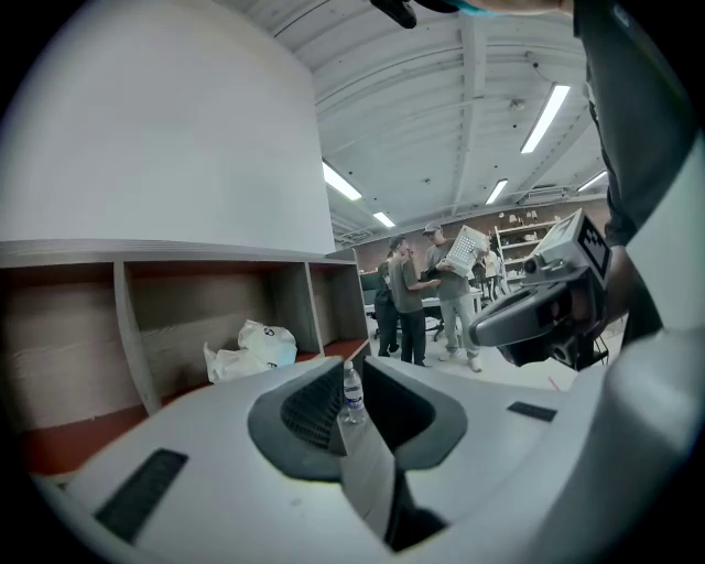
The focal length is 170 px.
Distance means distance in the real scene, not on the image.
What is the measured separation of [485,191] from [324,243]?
478.2cm

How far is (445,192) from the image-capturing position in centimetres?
333.0

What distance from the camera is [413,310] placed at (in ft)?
5.54

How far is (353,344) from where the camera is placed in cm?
53.6

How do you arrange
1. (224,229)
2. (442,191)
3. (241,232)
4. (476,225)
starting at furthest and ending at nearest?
(476,225) → (442,191) → (241,232) → (224,229)

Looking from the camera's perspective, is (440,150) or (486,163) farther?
(486,163)

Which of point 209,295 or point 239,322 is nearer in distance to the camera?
point 209,295

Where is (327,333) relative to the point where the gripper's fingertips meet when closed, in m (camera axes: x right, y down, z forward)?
(-0.099, 0.143, 0.471)

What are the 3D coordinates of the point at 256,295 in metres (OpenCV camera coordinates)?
(-0.232, 0.040, 0.365)

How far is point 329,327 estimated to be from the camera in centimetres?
59.6

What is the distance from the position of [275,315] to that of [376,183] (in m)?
3.10

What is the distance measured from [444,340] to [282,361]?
2952 millimetres

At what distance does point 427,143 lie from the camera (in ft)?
6.00

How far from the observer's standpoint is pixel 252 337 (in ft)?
0.84

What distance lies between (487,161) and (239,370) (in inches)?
153.29

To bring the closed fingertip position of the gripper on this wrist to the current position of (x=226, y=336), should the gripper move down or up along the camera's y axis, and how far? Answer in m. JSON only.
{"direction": "down", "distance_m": 0.066}

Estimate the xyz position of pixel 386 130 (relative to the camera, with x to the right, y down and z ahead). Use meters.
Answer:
(0.390, -1.757, 1.562)

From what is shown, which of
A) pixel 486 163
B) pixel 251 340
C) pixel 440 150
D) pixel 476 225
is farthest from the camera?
pixel 476 225

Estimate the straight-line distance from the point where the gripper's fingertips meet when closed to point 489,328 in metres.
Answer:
0.12

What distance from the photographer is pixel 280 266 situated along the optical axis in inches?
13.23

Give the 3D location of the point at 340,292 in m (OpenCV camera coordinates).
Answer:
(-0.045, 0.050, 0.609)

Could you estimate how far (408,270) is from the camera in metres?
1.69

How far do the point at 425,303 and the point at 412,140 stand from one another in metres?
2.30

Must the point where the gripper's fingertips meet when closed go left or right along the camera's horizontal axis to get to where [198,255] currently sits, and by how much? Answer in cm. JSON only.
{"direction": "left", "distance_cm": 21.4}

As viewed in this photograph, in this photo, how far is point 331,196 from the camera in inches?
118.09

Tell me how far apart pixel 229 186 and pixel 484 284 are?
4.28 metres

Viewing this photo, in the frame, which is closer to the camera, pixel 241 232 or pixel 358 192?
pixel 241 232
